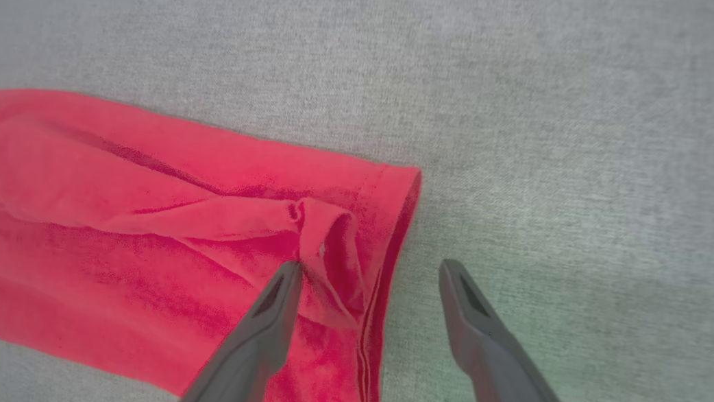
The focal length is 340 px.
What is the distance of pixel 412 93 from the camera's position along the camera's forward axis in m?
0.151

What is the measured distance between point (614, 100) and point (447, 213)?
80 mm

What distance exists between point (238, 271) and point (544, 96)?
14.5 cm

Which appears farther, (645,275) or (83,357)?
(83,357)

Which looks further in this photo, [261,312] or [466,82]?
[466,82]

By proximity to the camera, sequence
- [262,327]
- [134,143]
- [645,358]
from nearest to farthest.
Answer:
1. [262,327]
2. [645,358]
3. [134,143]

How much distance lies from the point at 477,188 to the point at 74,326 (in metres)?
0.202

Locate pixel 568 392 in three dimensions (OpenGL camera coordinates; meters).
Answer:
(0.079, -0.072, -0.122)

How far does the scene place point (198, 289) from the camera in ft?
0.485

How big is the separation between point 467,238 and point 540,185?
1.40 inches

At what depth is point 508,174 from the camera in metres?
0.137

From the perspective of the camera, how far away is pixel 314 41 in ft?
0.544

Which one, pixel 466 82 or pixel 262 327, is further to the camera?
pixel 466 82

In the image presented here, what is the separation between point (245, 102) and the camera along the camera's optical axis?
168 millimetres

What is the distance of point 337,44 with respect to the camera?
163mm

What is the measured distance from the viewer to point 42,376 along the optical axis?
0.191 m

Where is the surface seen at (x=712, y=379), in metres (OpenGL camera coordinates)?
(0.128, -0.064, -0.112)

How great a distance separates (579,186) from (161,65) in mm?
211

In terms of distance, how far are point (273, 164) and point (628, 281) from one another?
0.479 ft

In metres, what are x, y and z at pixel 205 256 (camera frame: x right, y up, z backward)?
(-0.066, -0.025, -0.149)

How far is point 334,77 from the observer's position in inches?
6.30

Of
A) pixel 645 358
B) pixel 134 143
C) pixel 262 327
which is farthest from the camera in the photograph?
pixel 134 143

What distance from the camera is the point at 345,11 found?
16.5 cm
